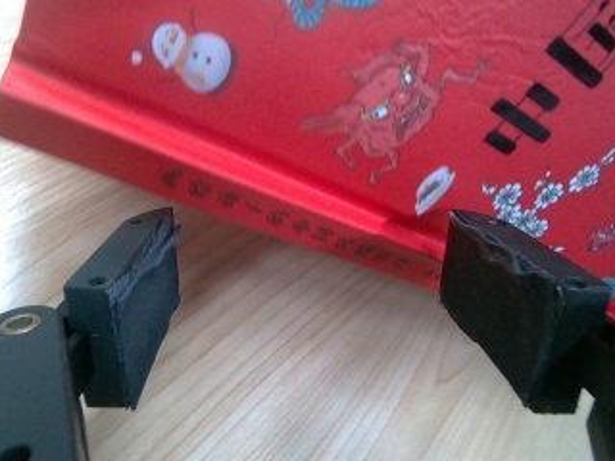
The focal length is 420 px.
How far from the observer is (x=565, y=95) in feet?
0.33

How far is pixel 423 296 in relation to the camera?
0.21 m

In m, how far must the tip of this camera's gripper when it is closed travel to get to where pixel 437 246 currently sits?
0.04

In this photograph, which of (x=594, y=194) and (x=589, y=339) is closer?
(x=589, y=339)

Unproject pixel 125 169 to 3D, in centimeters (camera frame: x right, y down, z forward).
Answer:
(-3.6, -1.2, 8.0)

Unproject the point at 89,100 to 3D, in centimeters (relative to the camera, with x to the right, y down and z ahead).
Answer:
(-4.1, -2.4, 7.4)

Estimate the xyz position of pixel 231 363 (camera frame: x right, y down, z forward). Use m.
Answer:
(-0.026, 0.045, 0.139)

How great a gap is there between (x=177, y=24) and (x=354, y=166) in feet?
0.16

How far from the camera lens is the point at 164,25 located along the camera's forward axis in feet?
0.24

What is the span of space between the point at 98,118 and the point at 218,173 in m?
0.02

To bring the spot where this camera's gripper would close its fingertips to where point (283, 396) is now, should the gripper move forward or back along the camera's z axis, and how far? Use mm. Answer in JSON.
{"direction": "forward", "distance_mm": 33}

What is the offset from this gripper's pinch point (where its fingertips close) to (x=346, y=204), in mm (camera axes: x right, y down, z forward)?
(10, -8, -11)

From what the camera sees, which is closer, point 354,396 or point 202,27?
point 202,27

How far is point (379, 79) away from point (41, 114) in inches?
2.57

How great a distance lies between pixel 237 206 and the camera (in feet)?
0.30

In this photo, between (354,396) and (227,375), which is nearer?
(227,375)

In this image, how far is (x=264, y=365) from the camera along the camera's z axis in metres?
0.15

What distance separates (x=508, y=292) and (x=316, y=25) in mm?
63

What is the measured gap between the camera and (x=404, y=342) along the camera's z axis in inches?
7.43

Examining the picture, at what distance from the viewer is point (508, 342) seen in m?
0.08

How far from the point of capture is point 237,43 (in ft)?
0.26

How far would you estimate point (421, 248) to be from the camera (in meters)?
0.11

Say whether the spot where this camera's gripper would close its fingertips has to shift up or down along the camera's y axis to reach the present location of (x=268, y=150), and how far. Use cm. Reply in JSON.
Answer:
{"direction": "up", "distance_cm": 1.9}

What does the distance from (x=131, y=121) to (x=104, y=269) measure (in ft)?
0.10

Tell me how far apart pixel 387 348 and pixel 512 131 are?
109 mm

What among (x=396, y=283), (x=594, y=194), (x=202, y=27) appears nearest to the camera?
(x=202, y=27)

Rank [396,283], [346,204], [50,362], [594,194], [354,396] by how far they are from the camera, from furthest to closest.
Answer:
[396,283]
[354,396]
[594,194]
[346,204]
[50,362]
